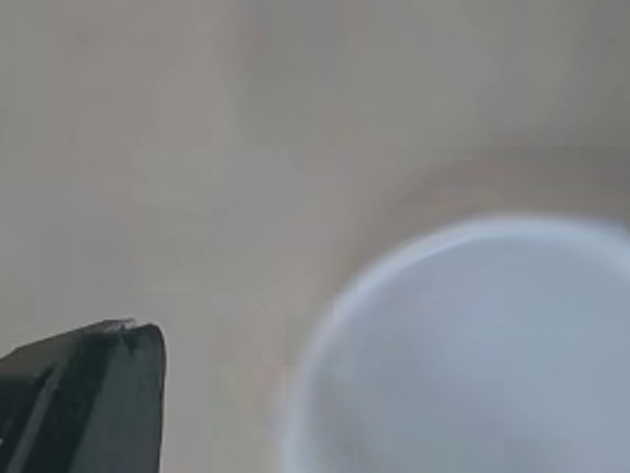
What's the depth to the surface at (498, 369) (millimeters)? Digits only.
128
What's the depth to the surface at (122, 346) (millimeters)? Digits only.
85
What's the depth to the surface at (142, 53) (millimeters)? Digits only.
129
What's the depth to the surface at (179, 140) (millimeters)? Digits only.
130
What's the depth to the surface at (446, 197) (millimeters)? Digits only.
129
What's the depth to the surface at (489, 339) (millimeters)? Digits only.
129
